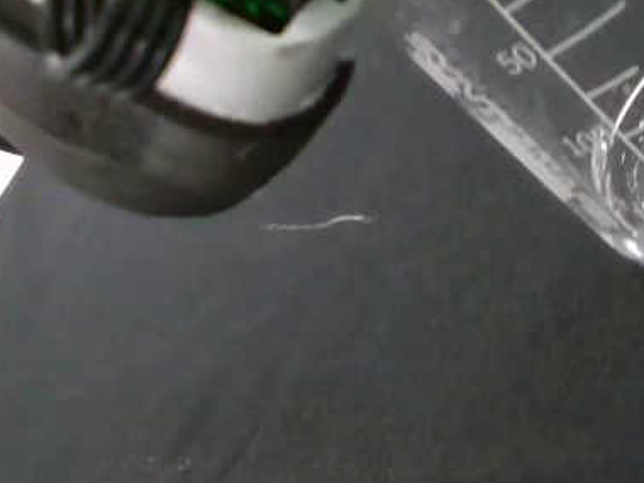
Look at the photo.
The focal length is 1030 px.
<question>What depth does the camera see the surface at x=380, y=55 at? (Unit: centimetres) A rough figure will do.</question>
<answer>35 cm</answer>
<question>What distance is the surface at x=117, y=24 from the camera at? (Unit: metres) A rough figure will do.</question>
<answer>0.10 m</answer>
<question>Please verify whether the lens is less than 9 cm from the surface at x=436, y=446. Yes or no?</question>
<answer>no</answer>
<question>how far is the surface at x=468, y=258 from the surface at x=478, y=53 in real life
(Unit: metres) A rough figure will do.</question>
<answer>0.09 m</answer>
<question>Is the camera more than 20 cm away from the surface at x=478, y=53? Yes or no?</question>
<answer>no</answer>
